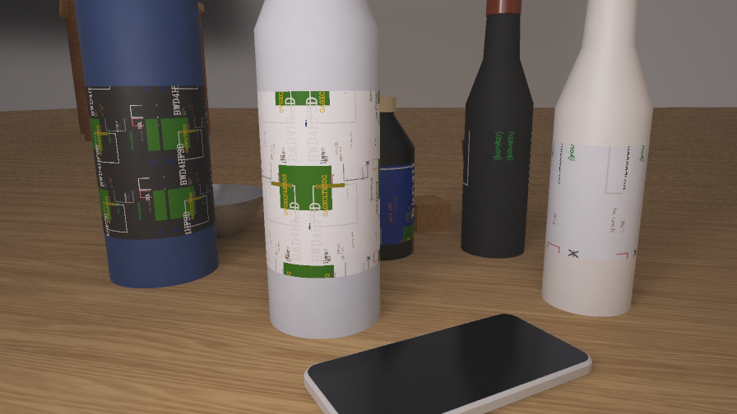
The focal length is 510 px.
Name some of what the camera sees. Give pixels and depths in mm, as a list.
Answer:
- bottle (498, 142): 439 mm
- phone (448, 370): 261 mm

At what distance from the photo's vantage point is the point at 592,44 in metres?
0.323

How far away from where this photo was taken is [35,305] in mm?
366

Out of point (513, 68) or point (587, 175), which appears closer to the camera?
point (587, 175)

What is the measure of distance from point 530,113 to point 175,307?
33.0 cm

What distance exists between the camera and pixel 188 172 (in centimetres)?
39.6

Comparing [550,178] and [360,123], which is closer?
[360,123]

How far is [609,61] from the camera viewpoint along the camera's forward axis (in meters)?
0.315

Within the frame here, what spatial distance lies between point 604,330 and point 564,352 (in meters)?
0.060

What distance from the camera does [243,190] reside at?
1.952ft

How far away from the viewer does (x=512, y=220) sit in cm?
45.6

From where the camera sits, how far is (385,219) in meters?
0.450

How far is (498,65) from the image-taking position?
43.7 cm

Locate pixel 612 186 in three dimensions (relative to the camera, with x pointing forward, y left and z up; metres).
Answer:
(0.321, -0.155, 0.013)

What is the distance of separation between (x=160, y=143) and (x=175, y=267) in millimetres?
98

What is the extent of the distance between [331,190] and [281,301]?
0.080 metres

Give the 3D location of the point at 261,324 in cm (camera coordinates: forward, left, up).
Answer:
(33.4, 7.1, -7.8)

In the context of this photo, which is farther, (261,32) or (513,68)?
(513,68)
